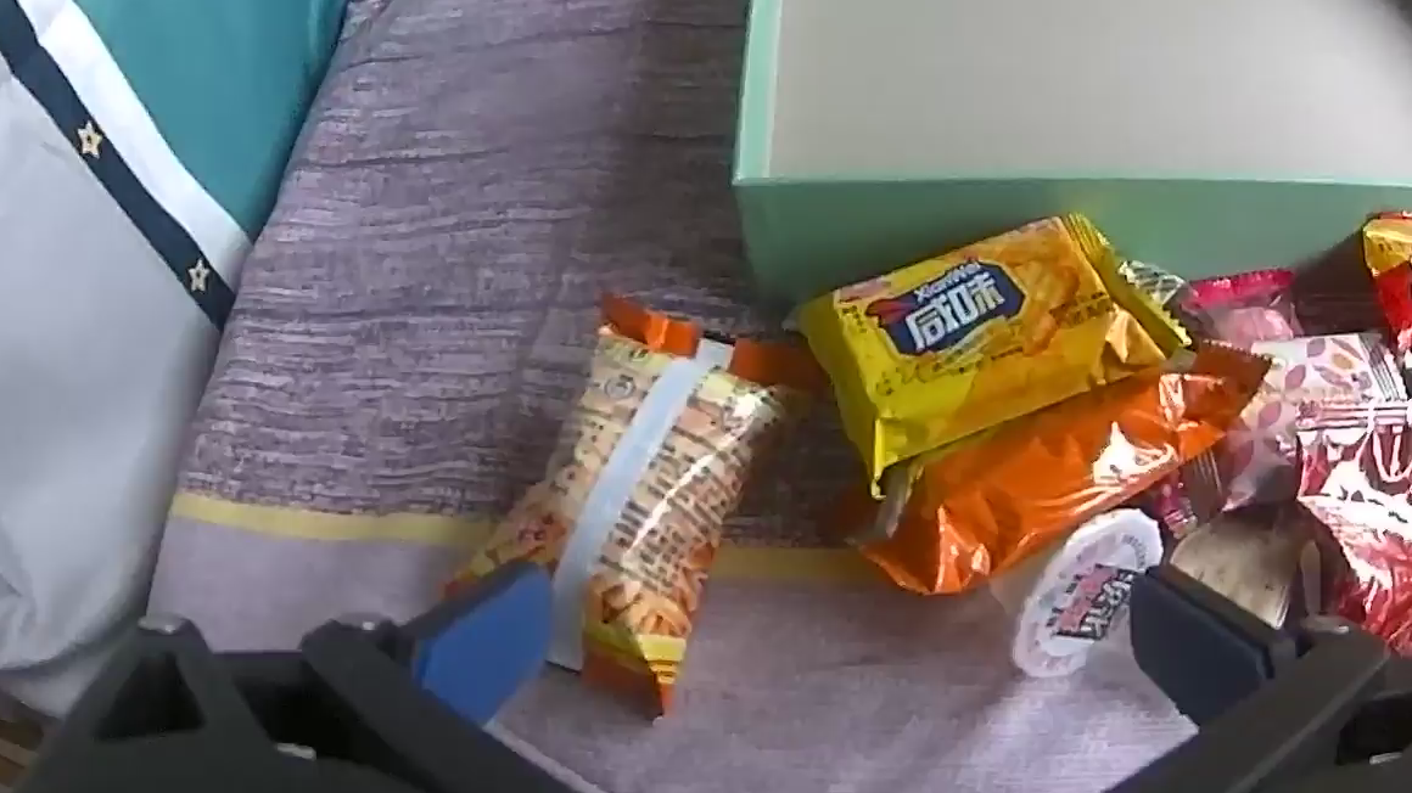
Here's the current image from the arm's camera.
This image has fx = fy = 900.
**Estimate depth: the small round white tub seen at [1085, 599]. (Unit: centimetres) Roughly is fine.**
Around 21 centimetres.

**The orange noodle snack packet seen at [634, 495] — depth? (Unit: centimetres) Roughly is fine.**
Around 21 centimetres.

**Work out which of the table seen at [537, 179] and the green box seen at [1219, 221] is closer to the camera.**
The green box.

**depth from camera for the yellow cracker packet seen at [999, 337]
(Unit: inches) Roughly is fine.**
Around 9 inches.

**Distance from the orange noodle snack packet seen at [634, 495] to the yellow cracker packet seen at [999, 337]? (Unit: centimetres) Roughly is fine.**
Around 10 centimetres.

